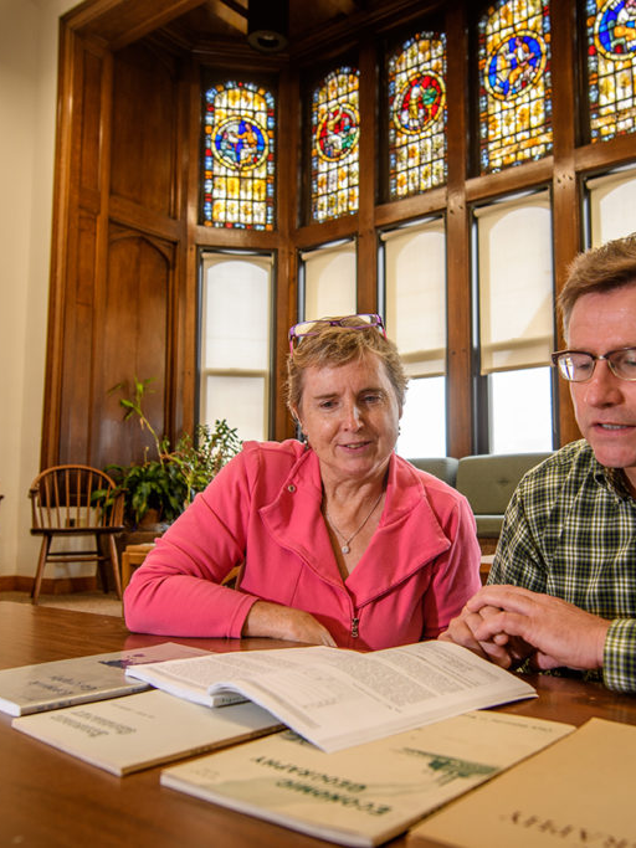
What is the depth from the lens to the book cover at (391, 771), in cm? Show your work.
Edge pixels: (160, 774), (573, 730)
Actual span parallel to the image plane ≈ 28.7 cm
Apparent span = √((573 - 160)² + (774 - 730)²) = 415 px
Focal length ≈ 750 px
Distance = focal length · actual span / apparent span = 750 · 28.7 / 415 = 51.9 cm
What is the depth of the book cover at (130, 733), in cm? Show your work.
Edge pixels: (13, 720), (281, 726)
Actual span parallel to the image plane ≈ 22.9 cm
Apparent span = √((281 - 13)² + (726 - 720)²) = 268 px
Distance = focal length · actual span / apparent span = 750 · 22.9 / 268 = 64.1 cm
